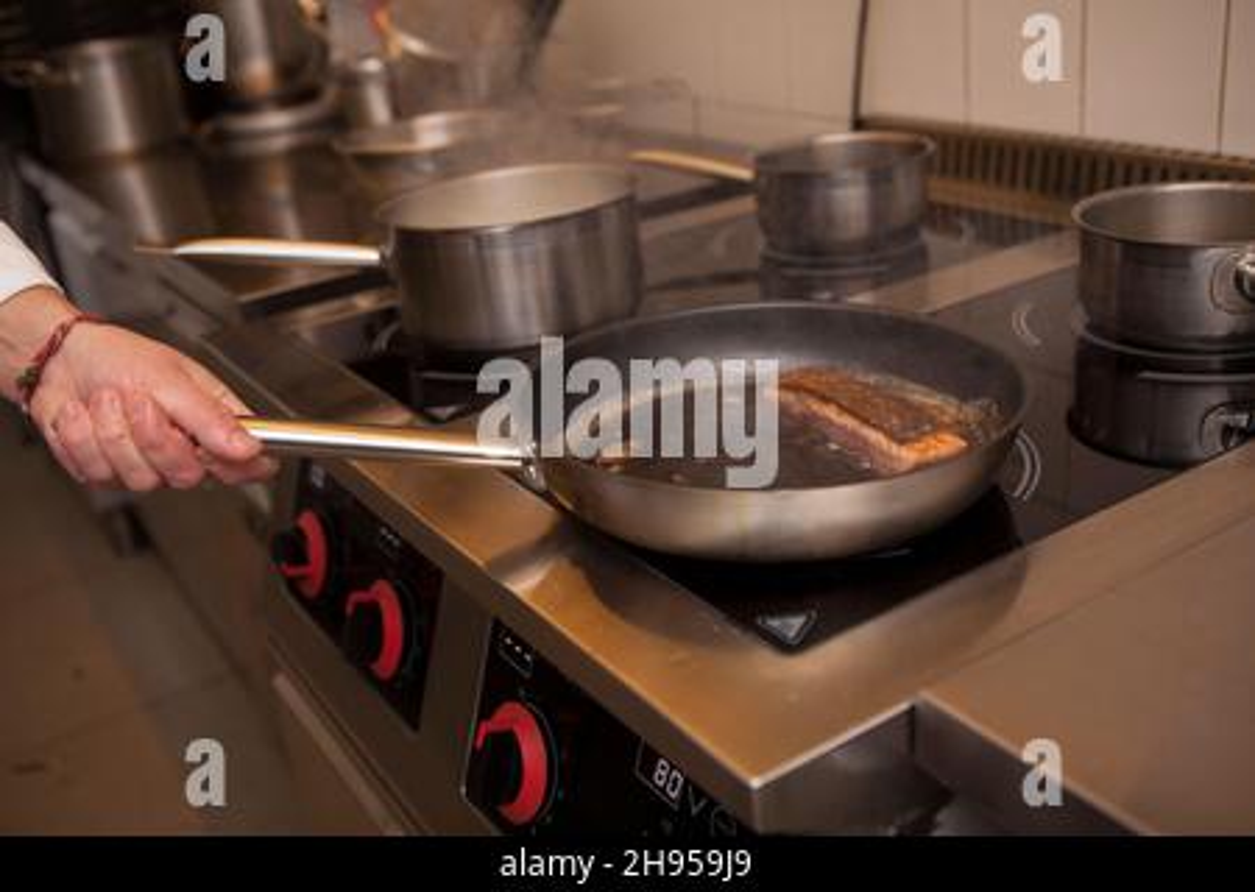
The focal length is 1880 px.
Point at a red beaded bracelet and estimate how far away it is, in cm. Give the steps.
Position in the image: (48, 355)
Edge pixels: (20, 394), (82, 313)
Size in pixels = √((82 − 20)² + (394 − 313)²) = 102 px
Real size ≈ 6.4 cm
Distance from the camera = focal length × real size ÷ size in pixels = 1880 × 6.4 ÷ 102 = 118.0 cm
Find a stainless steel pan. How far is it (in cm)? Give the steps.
Position in the image: (720, 505)
Edge pixels: (274, 450), (1016, 422)
Size in pixels = √((1016 − 274)² + (450 − 422)²) = 743 px
Real size ≈ 40.0 cm
Distance from the camera = focal length × real size ÷ size in pixels = 1880 × 40.0 ÷ 743 = 101.2 cm
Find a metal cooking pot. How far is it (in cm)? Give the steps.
Position in the image: (495, 255)
Edge pixels: (177, 255), (634, 249)
Size in pixels = √((634 − 177)² + (255 − 249)²) = 457 px
Real size ≈ 32.4 cm
Distance from the camera = focal length × real size ÷ size in pixels = 1880 × 32.4 ÷ 457 = 133.3 cm
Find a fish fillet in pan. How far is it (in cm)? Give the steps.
Position in the image: (879, 416)
Edge pixels: (779, 391), (974, 441)
Size in pixels = √((974 − 779)² + (441 − 391)²) = 201 px
Real size ≈ 12.1 cm
Distance from the camera = focal length × real size ÷ size in pixels = 1880 × 12.1 ÷ 201 = 113.2 cm
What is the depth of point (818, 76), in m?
1.757
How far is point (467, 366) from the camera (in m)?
1.349
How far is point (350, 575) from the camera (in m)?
1.293
